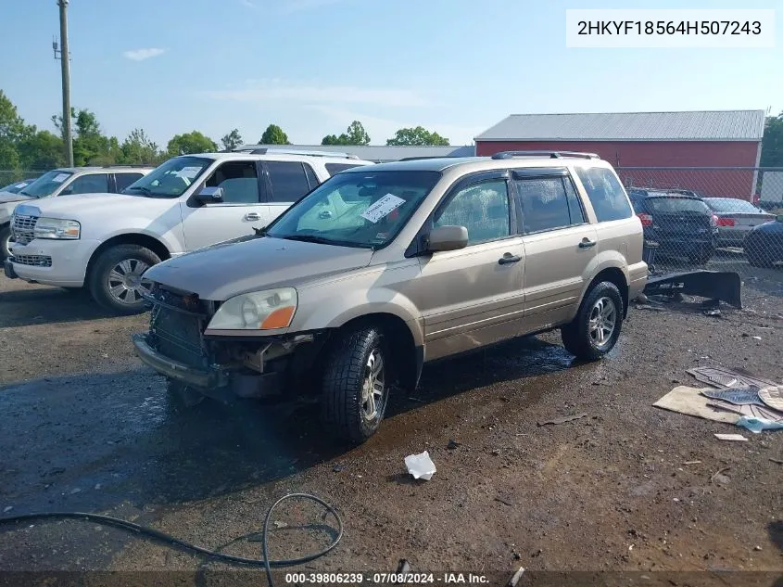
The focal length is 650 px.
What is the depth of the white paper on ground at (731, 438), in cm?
466.0
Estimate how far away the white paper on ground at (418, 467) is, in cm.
412.1
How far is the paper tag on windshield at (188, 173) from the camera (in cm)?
843.4
